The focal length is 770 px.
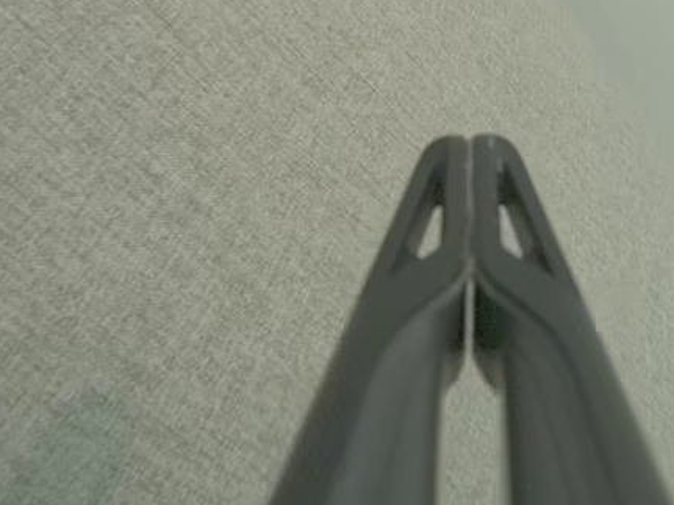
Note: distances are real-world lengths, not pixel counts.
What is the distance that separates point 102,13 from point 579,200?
20.6 cm

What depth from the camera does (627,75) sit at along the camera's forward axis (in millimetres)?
751

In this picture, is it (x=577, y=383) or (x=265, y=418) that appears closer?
(x=577, y=383)

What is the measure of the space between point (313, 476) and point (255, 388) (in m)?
0.12

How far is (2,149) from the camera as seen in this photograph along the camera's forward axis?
161mm

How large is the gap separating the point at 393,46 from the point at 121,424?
15.2cm

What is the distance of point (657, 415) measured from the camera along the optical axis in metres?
0.30

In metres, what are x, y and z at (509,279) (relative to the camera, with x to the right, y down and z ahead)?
(0.017, 0.003, 0.077)

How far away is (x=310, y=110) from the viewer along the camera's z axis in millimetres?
219

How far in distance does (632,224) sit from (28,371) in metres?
0.27

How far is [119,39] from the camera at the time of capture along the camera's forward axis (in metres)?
0.18

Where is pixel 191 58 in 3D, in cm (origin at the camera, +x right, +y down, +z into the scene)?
(-3.7, -5.0, 19.7)

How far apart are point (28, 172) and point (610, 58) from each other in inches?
27.50

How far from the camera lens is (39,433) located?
0.15m

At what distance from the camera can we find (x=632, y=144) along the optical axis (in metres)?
0.39

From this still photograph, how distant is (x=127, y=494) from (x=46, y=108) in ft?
0.26

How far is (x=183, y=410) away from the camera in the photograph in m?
0.17

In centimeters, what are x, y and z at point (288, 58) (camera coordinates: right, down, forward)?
(-1.4, -5.7, 22.0)

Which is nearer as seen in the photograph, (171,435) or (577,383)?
(577,383)

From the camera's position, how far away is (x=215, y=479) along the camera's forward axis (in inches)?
6.86

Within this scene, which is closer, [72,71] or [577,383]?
[577,383]
